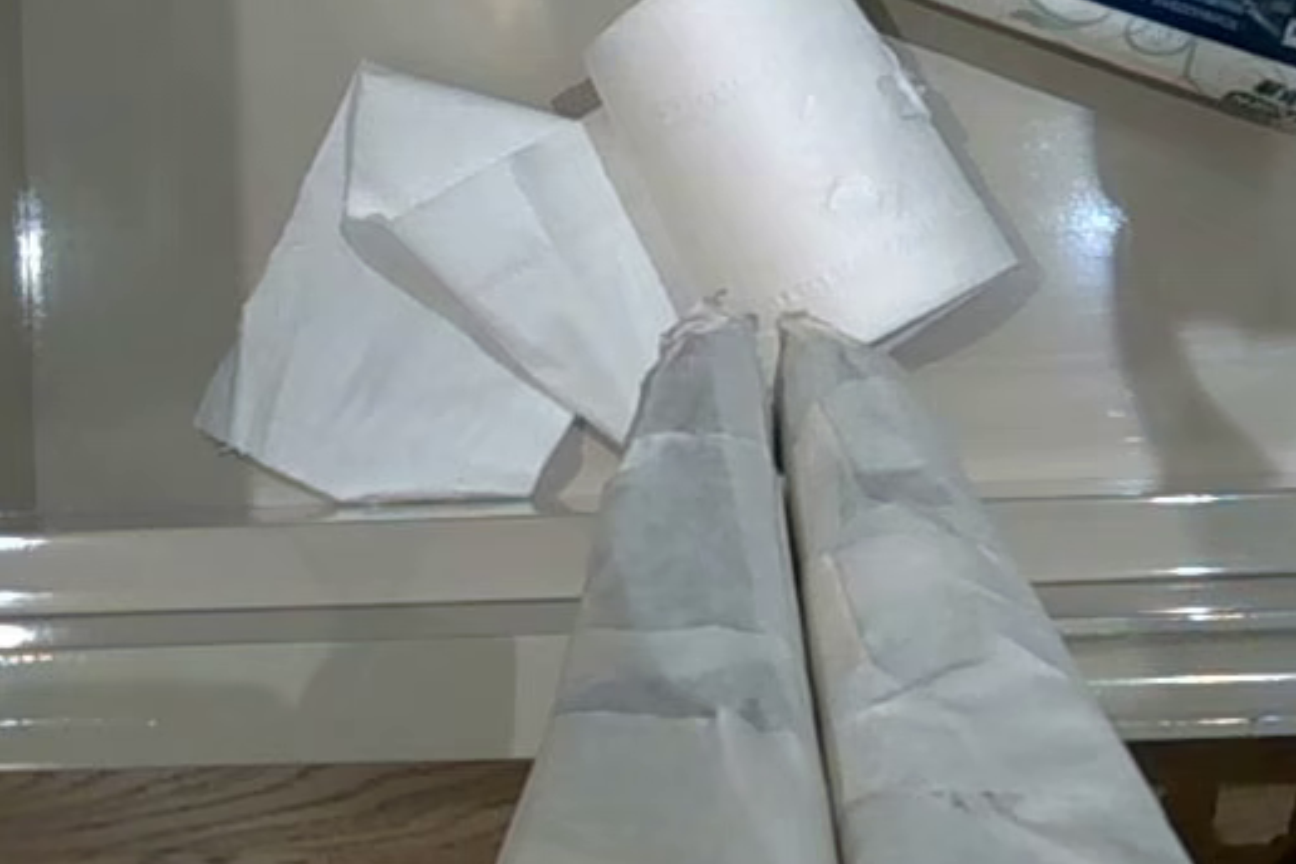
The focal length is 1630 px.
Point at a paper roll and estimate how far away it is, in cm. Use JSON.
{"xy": [777, 151], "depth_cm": 39.2}
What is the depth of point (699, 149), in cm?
39.8
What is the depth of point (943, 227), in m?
0.399
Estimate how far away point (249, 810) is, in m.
0.841
